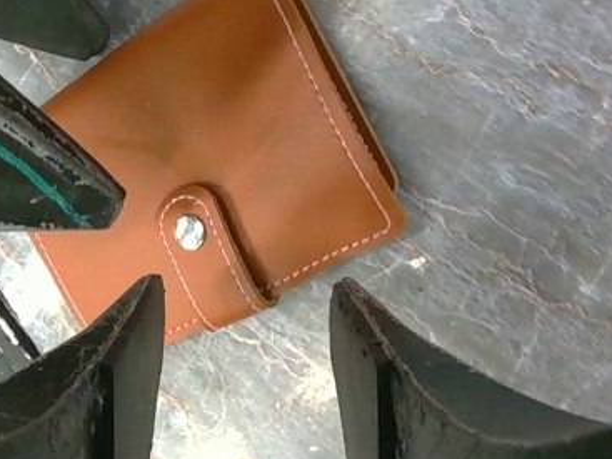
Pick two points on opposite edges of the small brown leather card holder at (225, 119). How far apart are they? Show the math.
True size ≈ 8.1 cm
Edge pixels: (125, 42), (271, 305)
Apparent size = √((271 - 125)² + (305 - 42)²) = 301 px
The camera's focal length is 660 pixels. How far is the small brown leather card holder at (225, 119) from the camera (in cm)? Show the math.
Depth = focal length · true size / apparent size = 660 · 8.1 / 301 = 17.8 cm
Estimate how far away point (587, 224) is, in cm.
15.8
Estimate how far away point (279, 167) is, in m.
0.167
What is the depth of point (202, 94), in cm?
17.2
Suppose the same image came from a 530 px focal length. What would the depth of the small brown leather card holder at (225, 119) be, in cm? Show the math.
Depth = focal length · true size / apparent size = 530 · 8.1 / 301 = 14.3 cm
